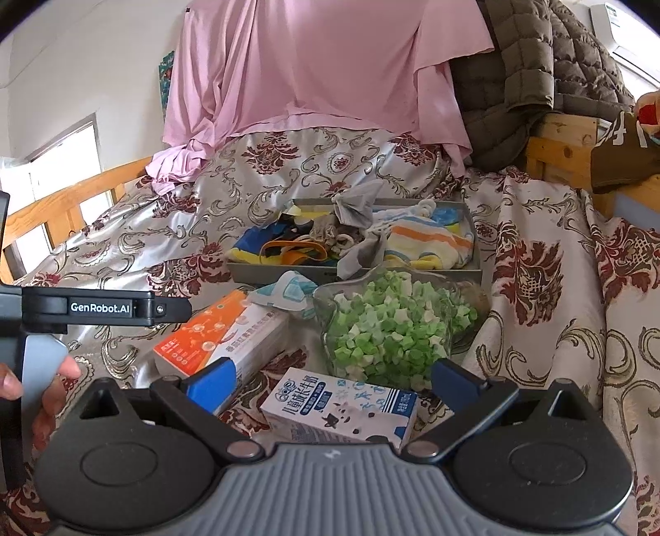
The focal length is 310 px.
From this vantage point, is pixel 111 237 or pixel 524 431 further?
pixel 111 237

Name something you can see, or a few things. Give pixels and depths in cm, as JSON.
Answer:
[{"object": "bed rail", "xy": [83, 193], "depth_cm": 54.1}, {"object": "bowl", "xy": [325, 305], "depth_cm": 29.0}, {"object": "grey tray", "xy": [474, 247], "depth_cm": 39.0}]

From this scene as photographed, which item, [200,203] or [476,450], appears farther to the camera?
[200,203]

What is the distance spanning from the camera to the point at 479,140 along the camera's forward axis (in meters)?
0.653

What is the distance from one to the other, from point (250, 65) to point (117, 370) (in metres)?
1.108

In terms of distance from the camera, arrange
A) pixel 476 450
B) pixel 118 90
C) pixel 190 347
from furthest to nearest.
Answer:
pixel 118 90 > pixel 190 347 > pixel 476 450

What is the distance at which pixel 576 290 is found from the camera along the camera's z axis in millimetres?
224

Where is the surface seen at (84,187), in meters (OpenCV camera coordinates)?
(-0.622, -0.247, 0.543)

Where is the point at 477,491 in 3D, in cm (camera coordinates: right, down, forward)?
(2.5, 3.6, 4.0)

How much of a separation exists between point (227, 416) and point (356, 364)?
11.9 cm

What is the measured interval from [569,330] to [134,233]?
637mm

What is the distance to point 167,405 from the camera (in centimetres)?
6.9

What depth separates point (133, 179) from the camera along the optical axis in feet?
2.415

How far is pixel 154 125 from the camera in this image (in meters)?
1.084

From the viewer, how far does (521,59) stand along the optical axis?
1.448ft

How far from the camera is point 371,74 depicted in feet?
2.869

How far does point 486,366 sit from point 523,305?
0.387ft

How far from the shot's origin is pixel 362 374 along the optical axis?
0.243 metres
